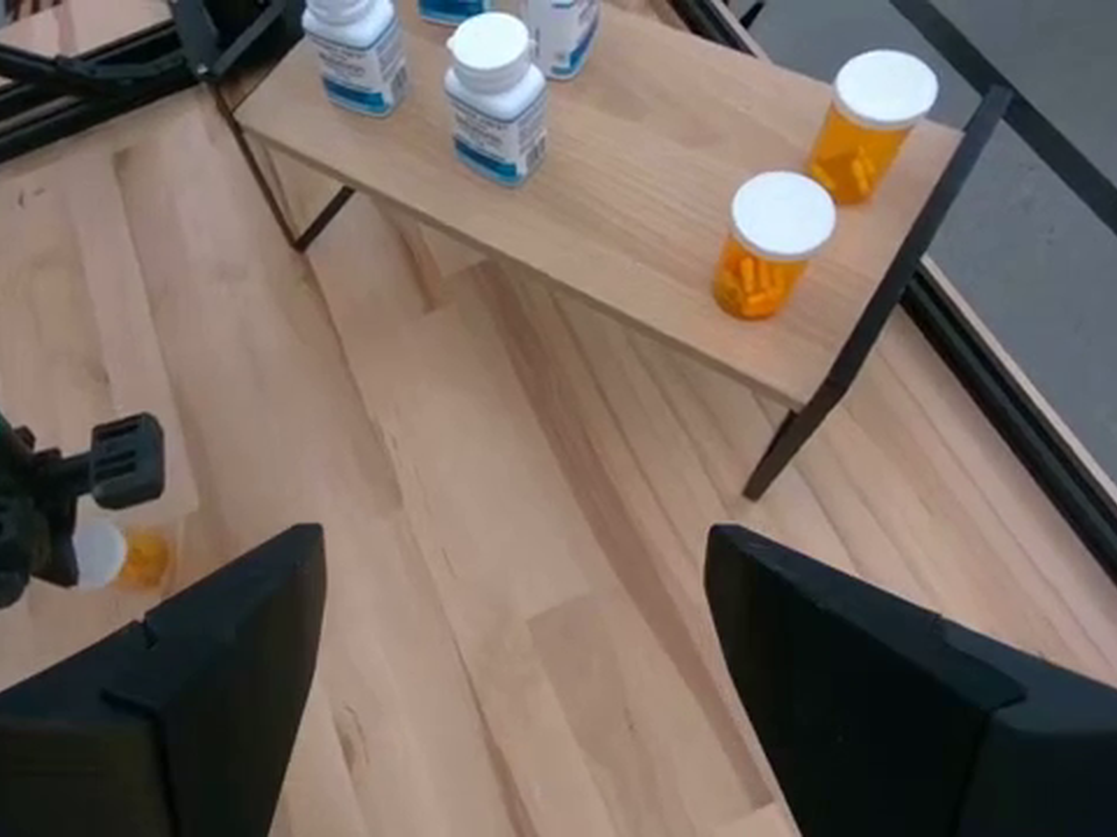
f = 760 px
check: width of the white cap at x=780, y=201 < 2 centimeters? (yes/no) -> No
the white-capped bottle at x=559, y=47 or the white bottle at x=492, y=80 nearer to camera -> Pretty sure it's the white bottle.
